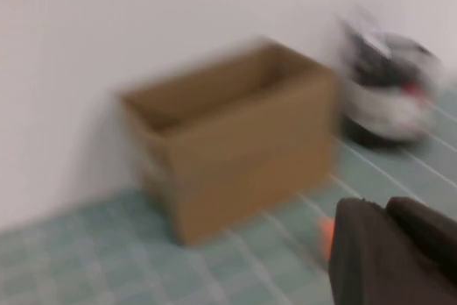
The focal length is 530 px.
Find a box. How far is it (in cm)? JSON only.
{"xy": [234, 133], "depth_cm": 50.0}
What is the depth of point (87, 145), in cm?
60.4
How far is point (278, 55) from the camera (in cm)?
58.9
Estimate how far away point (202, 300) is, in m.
0.493
